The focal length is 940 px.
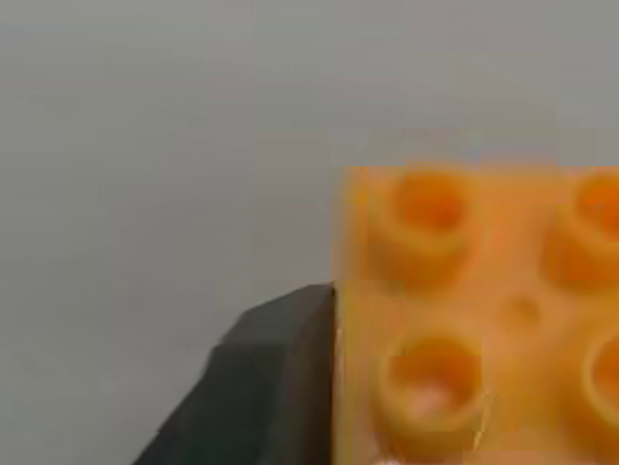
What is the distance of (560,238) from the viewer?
8.2 centimetres

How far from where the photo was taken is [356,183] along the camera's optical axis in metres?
0.090

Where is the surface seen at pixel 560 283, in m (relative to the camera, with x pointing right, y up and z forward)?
(0.023, -0.005, 0.083)

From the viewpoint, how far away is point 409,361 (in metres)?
0.077

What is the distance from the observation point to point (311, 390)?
0.082 metres

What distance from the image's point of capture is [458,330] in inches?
2.97

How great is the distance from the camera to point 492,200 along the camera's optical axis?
0.289 ft

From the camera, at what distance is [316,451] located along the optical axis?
3.24 inches

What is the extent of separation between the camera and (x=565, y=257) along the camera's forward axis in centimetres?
8.2

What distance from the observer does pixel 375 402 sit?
7.6 cm

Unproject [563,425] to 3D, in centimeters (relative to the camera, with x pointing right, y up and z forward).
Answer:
(2.1, -1.6, 7.7)

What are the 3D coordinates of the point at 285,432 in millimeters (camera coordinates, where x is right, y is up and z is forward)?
(-2, -15, 72)
